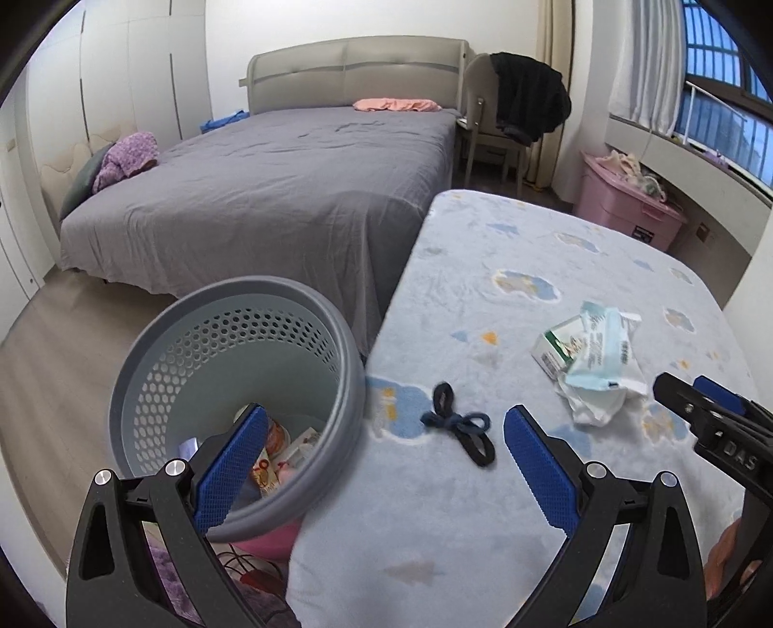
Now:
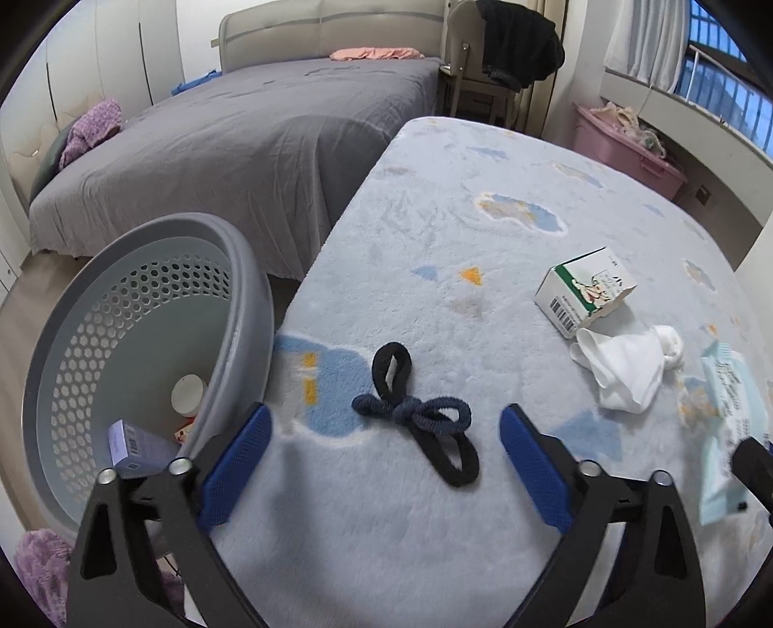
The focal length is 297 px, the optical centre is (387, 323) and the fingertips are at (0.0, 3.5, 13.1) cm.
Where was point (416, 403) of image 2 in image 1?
[458, 417]
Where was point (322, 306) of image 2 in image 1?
[393, 359]
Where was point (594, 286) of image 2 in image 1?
[572, 343]
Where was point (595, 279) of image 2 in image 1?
[573, 338]
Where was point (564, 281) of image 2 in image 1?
[549, 342]
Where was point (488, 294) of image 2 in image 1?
[501, 351]
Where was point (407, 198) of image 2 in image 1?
[443, 276]
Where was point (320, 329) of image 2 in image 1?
[393, 373]
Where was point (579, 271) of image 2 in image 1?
[562, 333]
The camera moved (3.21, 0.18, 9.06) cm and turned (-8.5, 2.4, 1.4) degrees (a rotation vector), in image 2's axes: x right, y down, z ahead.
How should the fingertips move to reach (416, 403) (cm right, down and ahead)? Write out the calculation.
Same point in image 1: (458, 417)
Lens distortion: too large to triangulate
Depth by eye ≈ 12.2 cm
Right of the camera = (x - centre x) · depth / focal length = (416 - 387) · 12.2 / 297 = 1.2 cm
Down from the camera = (y - centre y) · depth / focal length = (403 - 323) · 12.2 / 297 = 3.3 cm
Offset = (right, down, depth) - fingertips = (1.2, 3.3, 12.2) - (0.0, 3.5, 13.1) = (1.2, -0.2, -0.9) cm
Between the fingers? yes
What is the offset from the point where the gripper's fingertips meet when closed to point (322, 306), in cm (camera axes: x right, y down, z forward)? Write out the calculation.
Same point in image 1: (393, 359)
Lens distortion: small
With the camera's turn undone = (393, 359) rotated by (8.5, -2.4, -1.4) degrees = (381, 315)
Shift in x = 381 - 322 = 59 px
Pixels from centre = 381 - 387 = -6 px
Depth = (focal length · move right - pixels from centre · move ahead) / shift = (297 · 3.21 - (-6) · 9.06) / 59 = (953.37 - (-54.36)) / 59 = 1007.73 / 59 = 17.1 cm
Right of the camera = (x - centre x) · depth / focal length = (322 - 387) · 17.1 / 297 = -3.7 cm
Down from the camera = (y - centre y) · depth / focal length = (306 - 323) · 17.1 / 297 = -1.0 cm
Offset = (right, down, depth) - fingertips = (-3.7, -1.0, 17.1) - (0.0, 3.5, 13.1) = (-3.7, -4.5, 4.0) cm
Between the fingers? no
